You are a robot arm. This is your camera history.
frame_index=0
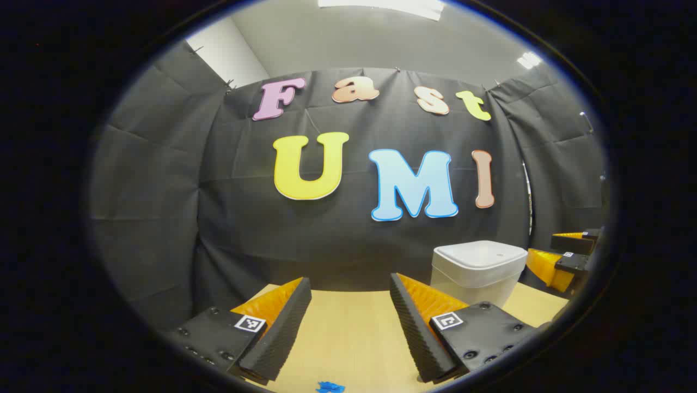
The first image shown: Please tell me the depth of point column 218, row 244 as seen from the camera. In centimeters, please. Around 71.3 cm
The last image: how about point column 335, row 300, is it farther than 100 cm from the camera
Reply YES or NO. NO
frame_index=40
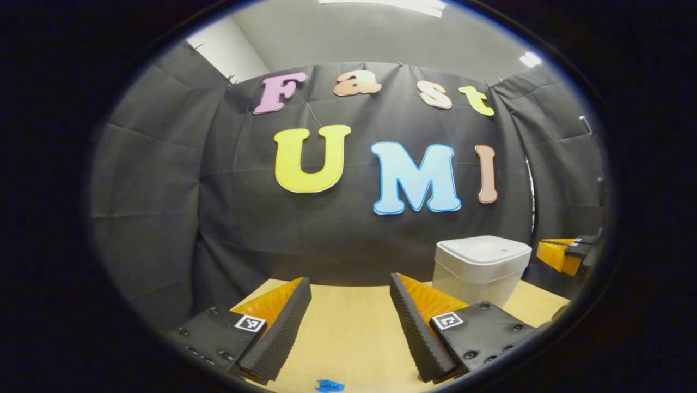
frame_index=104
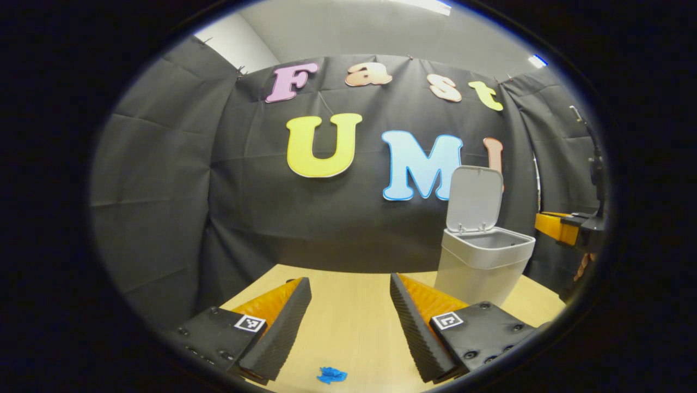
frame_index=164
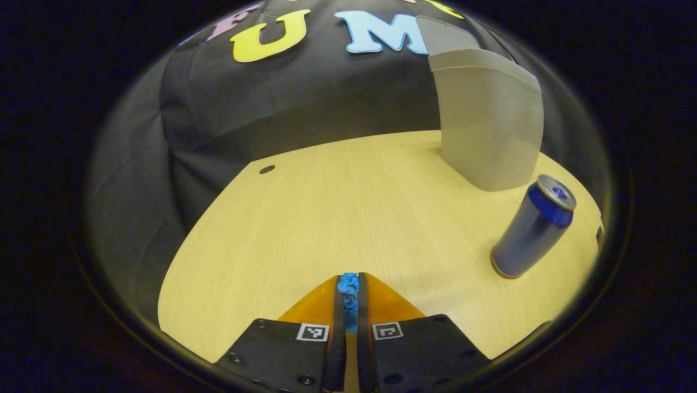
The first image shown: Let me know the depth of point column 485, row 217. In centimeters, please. Around 72.0 cm
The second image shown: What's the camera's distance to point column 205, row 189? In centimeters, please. Around 73.5 cm
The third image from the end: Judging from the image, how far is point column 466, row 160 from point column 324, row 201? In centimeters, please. Around 73.7 cm
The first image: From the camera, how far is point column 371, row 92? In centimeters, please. Around 80.4 cm
